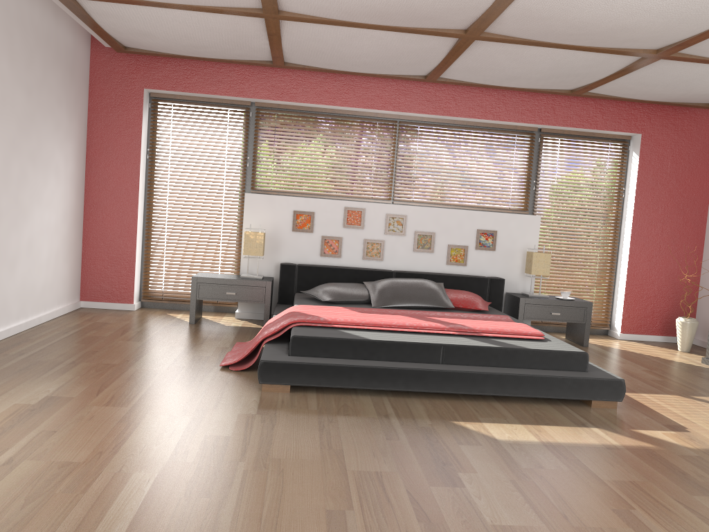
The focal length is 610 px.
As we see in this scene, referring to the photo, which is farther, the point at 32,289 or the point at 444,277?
the point at 444,277

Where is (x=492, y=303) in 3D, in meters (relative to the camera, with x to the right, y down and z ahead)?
(1.33, 0.36, 5.90)

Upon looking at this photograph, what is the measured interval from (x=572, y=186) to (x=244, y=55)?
3521 mm

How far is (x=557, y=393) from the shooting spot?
143 inches

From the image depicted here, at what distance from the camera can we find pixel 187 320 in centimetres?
560

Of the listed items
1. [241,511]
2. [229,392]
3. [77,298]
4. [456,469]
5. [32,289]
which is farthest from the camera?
[77,298]

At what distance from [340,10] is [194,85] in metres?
2.34

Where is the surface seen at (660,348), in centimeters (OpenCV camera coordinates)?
(297, 80, 596)

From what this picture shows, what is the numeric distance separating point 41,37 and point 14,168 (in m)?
1.07

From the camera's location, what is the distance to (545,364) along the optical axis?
379 cm

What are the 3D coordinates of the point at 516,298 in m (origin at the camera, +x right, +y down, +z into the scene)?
(1.52, 0.31, 5.76)

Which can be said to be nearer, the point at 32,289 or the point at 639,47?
the point at 639,47

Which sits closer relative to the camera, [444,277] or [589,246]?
[444,277]

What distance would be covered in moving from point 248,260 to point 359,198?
1328 millimetres

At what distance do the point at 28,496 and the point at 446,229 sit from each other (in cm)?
454

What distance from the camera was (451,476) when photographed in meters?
2.52

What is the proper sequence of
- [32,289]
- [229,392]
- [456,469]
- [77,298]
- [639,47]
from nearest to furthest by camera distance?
[456,469]
[229,392]
[639,47]
[32,289]
[77,298]

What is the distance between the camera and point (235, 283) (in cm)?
543

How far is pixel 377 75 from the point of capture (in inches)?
223

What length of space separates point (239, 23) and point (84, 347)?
2.54 meters

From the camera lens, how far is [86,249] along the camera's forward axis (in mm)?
5824

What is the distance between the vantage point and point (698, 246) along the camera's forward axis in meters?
6.34

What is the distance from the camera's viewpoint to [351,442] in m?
2.82
